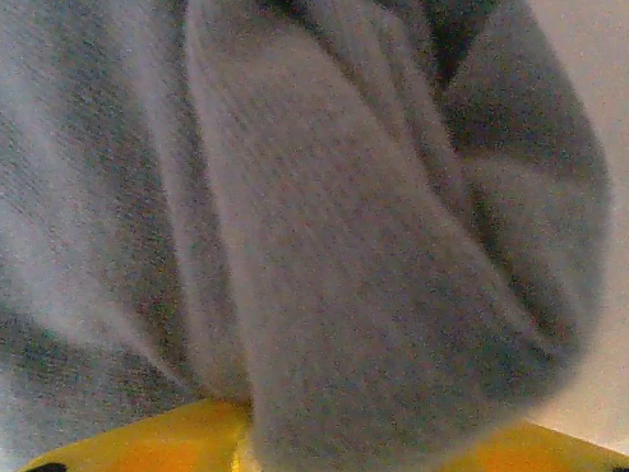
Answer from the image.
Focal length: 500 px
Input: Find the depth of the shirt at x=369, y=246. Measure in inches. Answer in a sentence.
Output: The image puts the shirt at x=369, y=246 at a depth of 2.4 in.
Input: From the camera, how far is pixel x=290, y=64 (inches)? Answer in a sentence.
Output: The camera depth at pixel x=290, y=64 is 2.5 in.
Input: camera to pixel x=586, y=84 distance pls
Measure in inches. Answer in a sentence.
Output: From the lens, pixel x=586, y=84 is about 2.5 in away.
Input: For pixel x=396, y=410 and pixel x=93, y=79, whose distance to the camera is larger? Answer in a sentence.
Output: Measured from the camera, the farther of pixel x=396, y=410 and pixel x=93, y=79 is pixel x=93, y=79.
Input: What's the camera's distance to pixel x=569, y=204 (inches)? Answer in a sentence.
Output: The range from the camera to pixel x=569, y=204 is 2.6 in.
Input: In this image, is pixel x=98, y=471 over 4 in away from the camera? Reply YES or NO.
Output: NO.
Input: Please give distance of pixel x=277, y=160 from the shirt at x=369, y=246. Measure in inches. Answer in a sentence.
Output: Between pixel x=277, y=160 and the shirt at x=369, y=246, the distance is 0.6 in.
